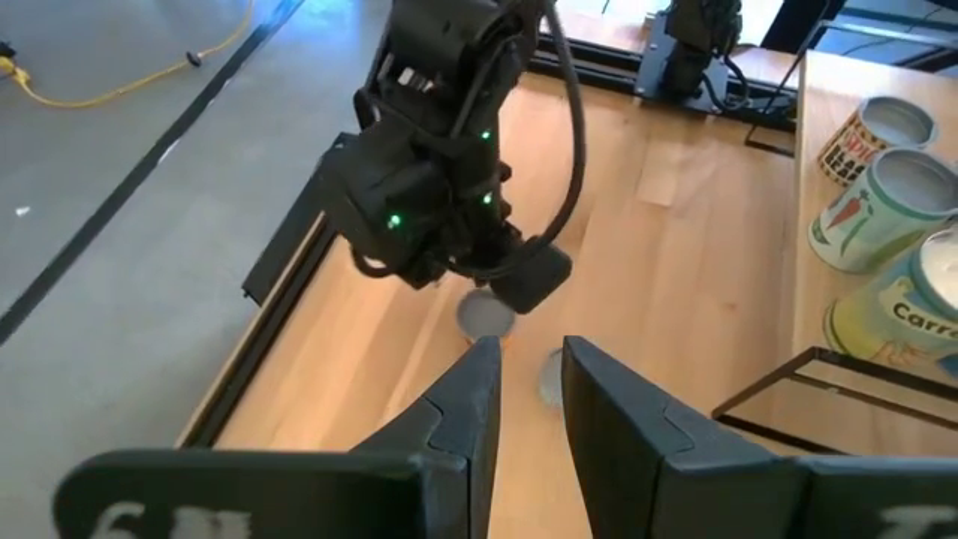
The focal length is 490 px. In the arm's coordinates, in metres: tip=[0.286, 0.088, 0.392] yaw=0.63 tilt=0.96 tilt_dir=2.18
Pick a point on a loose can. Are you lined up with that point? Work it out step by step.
Loose can: at (482, 313)
Where the gripper would land, going straight down: below the image
Gap right in the image ≈ -0.001 m
Gap up in the image ≈ 0.232 m
Image right, in the arm's axes = (cos(yaw), sin(yaw)) = (cos(0.63), sin(0.63)) = (0.808, 0.589)
Image up, in the arm's axes = (-sin(yaw), cos(yaw)) = (-0.589, 0.808)
Move = gap right × image right + gap up × image up = -0.001 × (0.808, 0.589) + 0.232 × (-0.589, 0.808) = (-0.137, 0.187) m
Target = tip + move = (0.286, 0.088) + (-0.137, 0.187) = (0.149, 0.275) m
Distance to move = √((-0.137)² + 0.187²) = 0.232 m
Lined up (within 0.02 m)? 0.232 ≥ 0.02, so no
